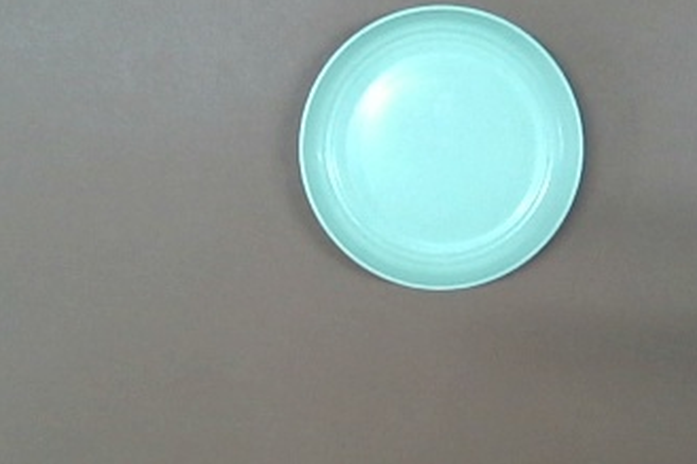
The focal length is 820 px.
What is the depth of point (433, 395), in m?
0.63
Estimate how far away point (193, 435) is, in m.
0.64
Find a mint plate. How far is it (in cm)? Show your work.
Pixel: (443, 149)
Edges: (299, 147), (583, 147)
Apparent span = 583 - 299 = 284 px
Physical span ≈ 19.9 cm
Depth = focal length · physical span / apparent span = 820 · 19.9 / 284 = 57.5 cm
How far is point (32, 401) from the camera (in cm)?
63.9
